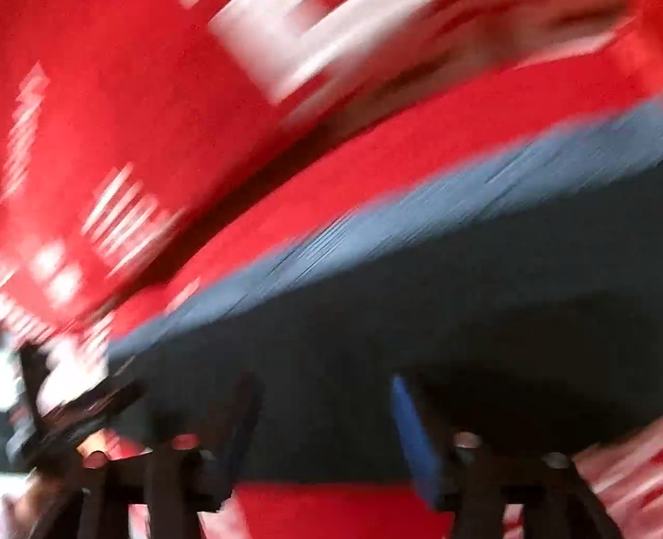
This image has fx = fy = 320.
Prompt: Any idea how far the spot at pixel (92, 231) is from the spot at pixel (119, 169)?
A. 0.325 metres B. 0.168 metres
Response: B

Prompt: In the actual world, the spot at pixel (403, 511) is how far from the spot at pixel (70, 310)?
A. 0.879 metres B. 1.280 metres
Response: A

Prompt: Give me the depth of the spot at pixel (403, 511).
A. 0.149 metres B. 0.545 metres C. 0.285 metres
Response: A

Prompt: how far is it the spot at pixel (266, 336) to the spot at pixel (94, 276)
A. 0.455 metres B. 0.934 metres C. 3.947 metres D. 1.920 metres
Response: A

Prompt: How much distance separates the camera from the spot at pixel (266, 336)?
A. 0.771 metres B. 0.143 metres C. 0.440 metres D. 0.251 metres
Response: D

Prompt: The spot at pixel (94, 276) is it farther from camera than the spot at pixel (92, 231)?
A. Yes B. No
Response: A

